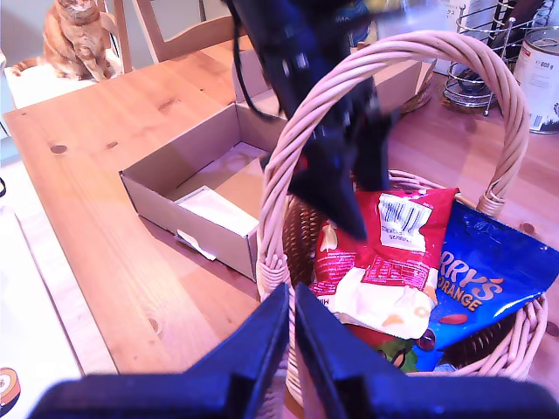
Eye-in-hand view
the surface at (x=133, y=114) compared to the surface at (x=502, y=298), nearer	The surface at (x=502, y=298)
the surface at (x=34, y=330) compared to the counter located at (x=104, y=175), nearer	The surface at (x=34, y=330)
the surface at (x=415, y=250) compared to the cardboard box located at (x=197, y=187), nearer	The surface at (x=415, y=250)
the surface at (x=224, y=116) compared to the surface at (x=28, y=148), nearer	The surface at (x=224, y=116)
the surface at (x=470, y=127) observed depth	61.3 cm
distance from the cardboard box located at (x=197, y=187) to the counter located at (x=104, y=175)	15.5 cm
